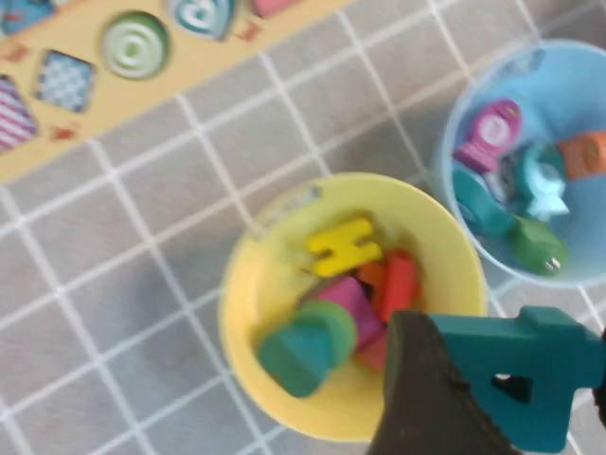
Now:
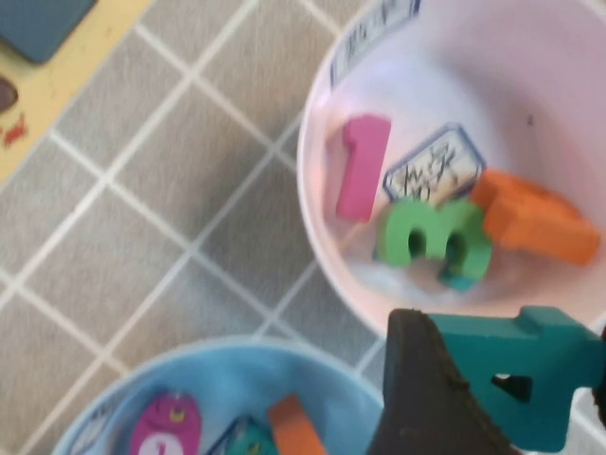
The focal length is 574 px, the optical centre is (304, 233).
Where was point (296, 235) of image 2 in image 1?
out of view
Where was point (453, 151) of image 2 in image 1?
out of view
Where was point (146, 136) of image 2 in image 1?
out of view
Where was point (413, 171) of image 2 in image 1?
out of view
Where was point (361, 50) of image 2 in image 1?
out of view
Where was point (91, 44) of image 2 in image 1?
out of view
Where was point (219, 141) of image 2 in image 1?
out of view
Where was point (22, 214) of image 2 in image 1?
out of view
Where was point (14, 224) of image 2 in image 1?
out of view
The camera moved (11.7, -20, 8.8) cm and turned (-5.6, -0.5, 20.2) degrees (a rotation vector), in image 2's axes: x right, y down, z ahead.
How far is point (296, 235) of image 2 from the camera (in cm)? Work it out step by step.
Match in image 1: out of view, so can't triangulate
Depth by eye ~ 21.1 cm
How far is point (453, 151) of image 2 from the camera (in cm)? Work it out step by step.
Match in image 1: out of view, so can't triangulate
Depth by eye ~ 21.6 cm
